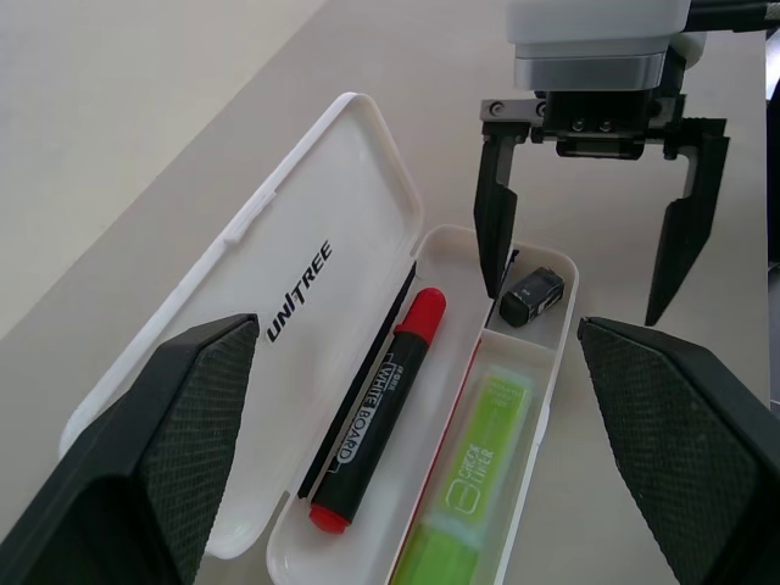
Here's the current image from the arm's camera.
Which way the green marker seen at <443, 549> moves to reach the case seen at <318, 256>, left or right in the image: left.
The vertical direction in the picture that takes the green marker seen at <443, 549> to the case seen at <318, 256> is up.
